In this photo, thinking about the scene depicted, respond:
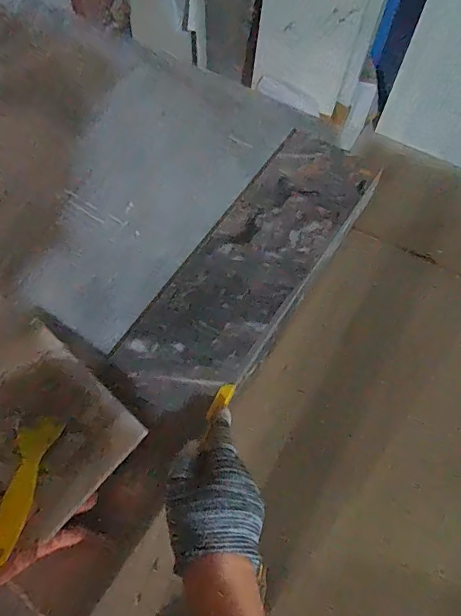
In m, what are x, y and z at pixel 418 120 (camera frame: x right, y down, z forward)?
(0.706, -0.706, 1.514)

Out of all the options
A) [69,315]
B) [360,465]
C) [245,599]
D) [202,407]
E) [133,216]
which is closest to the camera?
[245,599]

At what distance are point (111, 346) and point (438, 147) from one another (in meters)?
1.550

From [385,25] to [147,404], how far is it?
5.169 feet

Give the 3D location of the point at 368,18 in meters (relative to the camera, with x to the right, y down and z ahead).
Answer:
(0.427, -0.893, 1.241)

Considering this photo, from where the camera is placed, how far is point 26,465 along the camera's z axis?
0.376m

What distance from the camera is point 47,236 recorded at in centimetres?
55.4

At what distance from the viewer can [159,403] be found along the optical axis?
44.4 cm

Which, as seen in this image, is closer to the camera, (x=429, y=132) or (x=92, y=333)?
(x=92, y=333)

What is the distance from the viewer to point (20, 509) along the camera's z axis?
13.63 inches

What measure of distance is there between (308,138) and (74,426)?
0.486m

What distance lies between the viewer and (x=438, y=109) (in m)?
1.463

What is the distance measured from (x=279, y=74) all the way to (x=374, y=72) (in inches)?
13.69

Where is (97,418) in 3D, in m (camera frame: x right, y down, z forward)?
(-0.130, 0.108, 0.398)

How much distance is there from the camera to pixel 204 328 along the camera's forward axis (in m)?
0.473

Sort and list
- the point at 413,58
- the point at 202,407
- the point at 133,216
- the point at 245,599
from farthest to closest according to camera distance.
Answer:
the point at 413,58 → the point at 133,216 → the point at 202,407 → the point at 245,599

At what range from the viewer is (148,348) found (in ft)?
1.527

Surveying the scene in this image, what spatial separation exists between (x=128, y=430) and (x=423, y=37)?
158.2cm

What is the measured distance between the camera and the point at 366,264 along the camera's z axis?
4.775 feet

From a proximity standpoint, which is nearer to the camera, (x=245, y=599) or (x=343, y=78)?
(x=245, y=599)

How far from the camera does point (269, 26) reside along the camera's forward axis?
1.408 m

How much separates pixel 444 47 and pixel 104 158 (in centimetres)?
135.5

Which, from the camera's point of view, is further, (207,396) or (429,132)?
(429,132)
